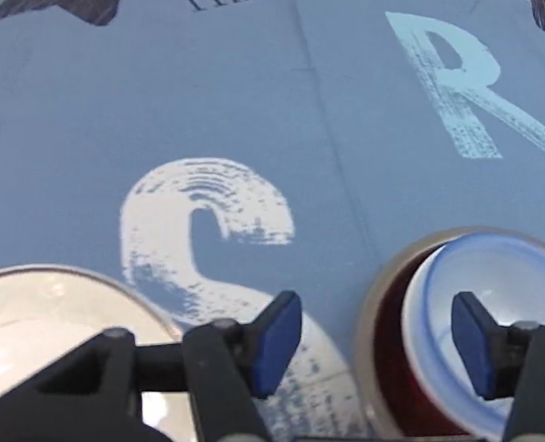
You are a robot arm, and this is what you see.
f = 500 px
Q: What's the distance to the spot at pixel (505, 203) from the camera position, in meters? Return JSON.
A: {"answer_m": 0.318}
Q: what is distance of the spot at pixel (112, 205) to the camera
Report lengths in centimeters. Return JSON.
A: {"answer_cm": 29.9}
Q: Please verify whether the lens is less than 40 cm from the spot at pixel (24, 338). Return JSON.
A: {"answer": true}
